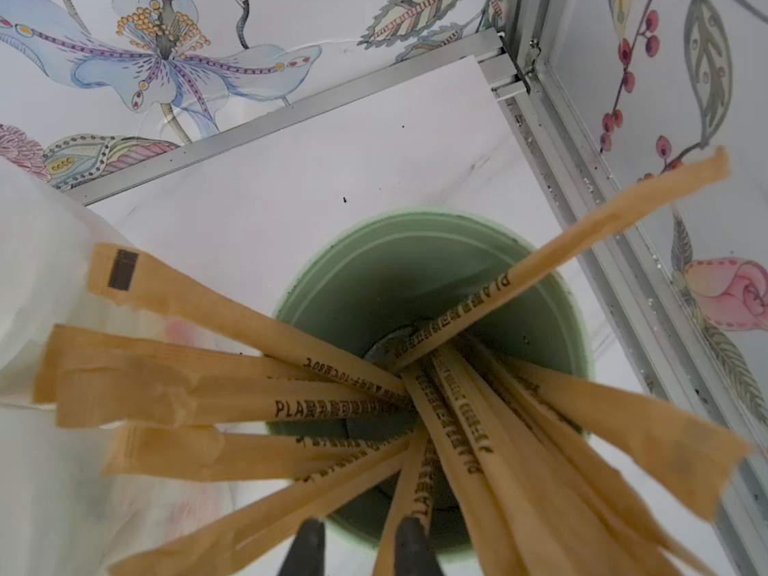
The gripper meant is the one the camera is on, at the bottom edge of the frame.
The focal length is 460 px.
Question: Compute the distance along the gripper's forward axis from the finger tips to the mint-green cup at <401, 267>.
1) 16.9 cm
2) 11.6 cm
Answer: 2)

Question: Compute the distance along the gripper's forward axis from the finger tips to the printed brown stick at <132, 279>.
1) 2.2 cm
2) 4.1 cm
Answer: 2)

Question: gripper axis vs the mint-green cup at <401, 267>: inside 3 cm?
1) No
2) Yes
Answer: 2)

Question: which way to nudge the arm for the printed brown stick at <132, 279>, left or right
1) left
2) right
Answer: 1)

